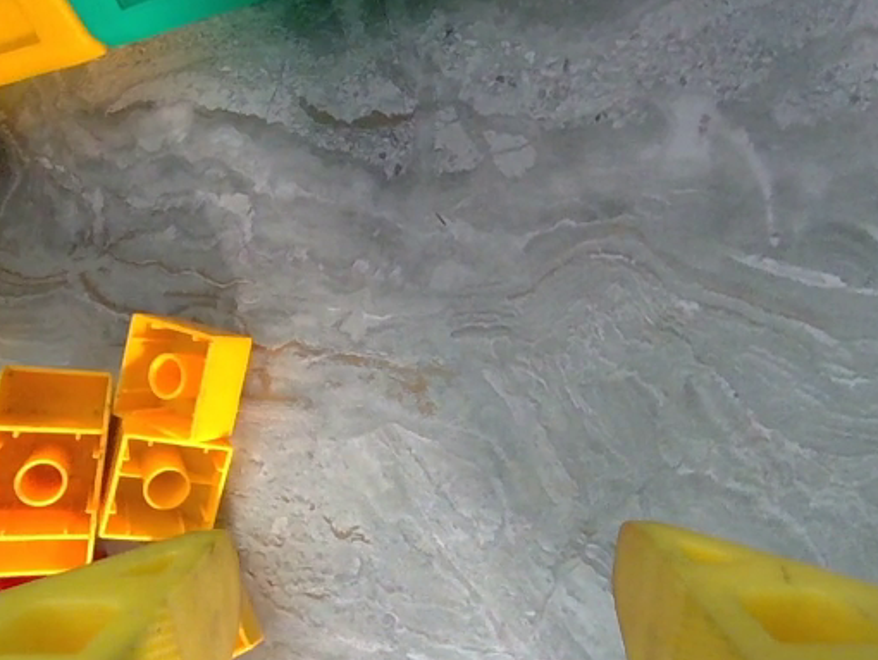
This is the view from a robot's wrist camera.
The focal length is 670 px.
Is the fingertip distance to the yellow legos at x=126, y=440 shorter than 20cm? True or false? True
